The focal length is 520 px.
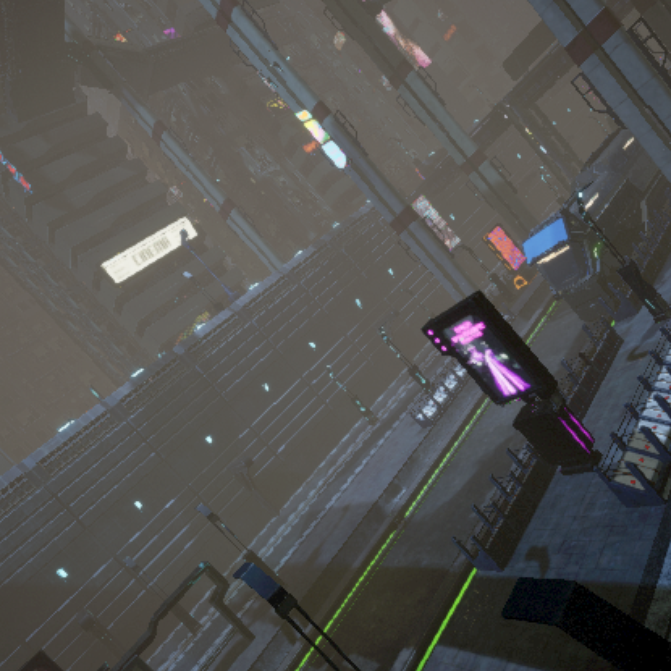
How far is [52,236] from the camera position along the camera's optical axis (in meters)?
51.6

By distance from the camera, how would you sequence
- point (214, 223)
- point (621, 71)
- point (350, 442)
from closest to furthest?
1. point (621, 71)
2. point (350, 442)
3. point (214, 223)

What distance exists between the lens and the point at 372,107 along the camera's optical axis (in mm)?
76588

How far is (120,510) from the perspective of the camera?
3297 cm

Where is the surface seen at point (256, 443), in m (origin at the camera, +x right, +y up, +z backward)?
(-5.83, -8.09, -38.16)

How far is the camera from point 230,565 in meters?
34.7

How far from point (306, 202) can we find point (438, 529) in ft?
162

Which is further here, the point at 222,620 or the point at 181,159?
the point at 181,159

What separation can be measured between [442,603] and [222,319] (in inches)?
1196

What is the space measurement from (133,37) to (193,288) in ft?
102

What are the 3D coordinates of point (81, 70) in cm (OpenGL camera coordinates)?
(-2437, 2538, -5175)

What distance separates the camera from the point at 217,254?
55.6m

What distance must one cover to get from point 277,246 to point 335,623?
2019 inches

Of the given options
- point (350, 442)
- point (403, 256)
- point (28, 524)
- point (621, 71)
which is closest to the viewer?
point (621, 71)

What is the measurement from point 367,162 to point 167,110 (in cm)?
4095

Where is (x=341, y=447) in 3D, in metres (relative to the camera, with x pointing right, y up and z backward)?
(0.52, -8.65, -39.41)

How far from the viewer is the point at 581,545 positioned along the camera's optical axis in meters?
12.2

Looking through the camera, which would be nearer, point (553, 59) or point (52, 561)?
point (52, 561)

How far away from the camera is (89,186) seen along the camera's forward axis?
2051 inches

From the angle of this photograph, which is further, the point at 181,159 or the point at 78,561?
the point at 181,159

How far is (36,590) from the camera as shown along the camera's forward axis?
29.7 metres

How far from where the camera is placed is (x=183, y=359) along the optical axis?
126 ft

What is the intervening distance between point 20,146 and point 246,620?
48090 mm
